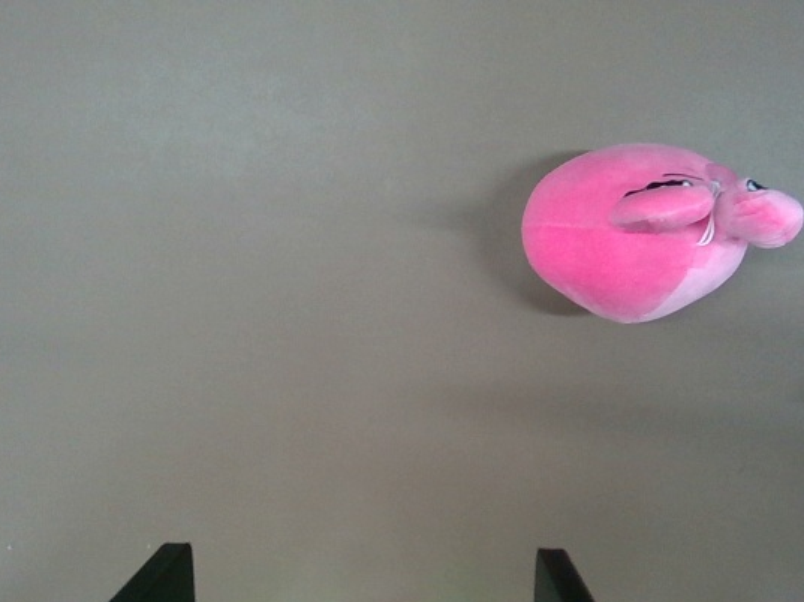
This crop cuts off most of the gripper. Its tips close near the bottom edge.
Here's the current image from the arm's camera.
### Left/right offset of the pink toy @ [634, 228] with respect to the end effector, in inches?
right 7.1 inches

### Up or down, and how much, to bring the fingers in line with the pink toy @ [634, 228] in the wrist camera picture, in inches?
up 5.5 inches

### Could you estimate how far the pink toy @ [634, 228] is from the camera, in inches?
16.6 inches

